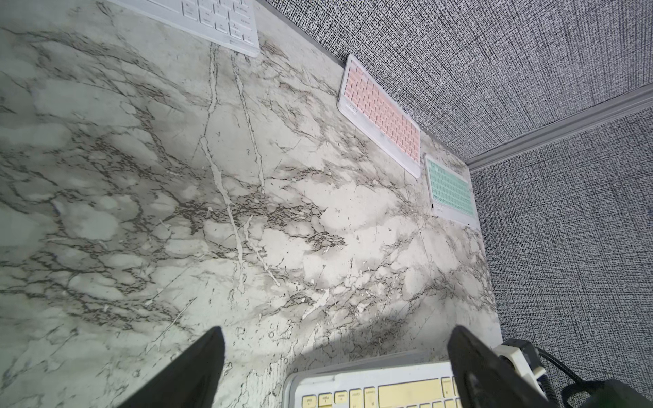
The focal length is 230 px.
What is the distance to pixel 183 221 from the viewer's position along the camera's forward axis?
0.684 feet

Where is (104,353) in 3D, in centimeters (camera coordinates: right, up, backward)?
(-16.0, -9.5, -15.9)

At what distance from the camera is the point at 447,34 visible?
1.438 ft

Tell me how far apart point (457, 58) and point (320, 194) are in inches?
16.68

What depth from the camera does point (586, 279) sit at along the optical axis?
55.7 cm

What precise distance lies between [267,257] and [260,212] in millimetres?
48

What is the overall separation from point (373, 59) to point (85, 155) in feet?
1.568

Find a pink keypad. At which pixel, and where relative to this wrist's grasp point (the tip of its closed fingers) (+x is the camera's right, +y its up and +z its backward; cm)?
(381, 112), offset (10.0, 23.7, -38.4)

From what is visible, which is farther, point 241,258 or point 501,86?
point 501,86

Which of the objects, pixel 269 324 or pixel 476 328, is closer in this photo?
pixel 269 324

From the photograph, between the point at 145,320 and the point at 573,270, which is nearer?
the point at 145,320

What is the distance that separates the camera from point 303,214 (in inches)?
11.61

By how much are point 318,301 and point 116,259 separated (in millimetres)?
194

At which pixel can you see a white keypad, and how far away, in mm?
(219, 21), 282 mm

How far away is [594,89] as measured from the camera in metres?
0.546

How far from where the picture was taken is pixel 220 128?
253 mm

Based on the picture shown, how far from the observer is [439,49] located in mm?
463

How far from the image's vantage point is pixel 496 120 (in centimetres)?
64.1

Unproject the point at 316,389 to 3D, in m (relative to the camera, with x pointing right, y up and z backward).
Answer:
(-0.018, -0.173, -0.232)
